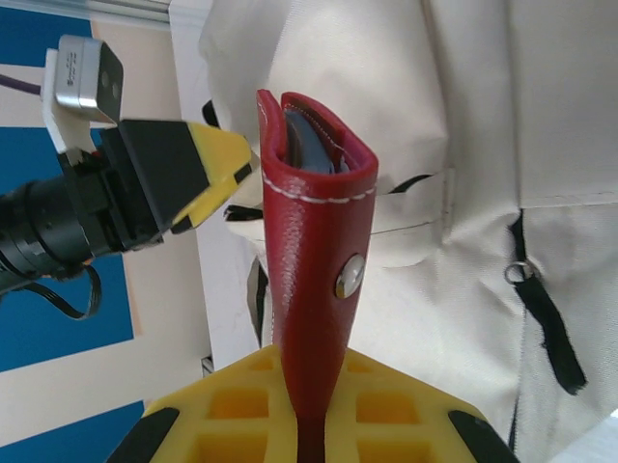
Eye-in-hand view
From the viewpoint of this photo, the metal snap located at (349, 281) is 0.058 m away.
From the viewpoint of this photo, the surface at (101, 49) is 0.226 m away.
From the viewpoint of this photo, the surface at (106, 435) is 0.708 m away.
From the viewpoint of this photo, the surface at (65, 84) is 0.217 m away.
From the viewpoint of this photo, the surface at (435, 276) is 0.188 m away.
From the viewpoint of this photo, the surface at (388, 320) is 0.234 m away.
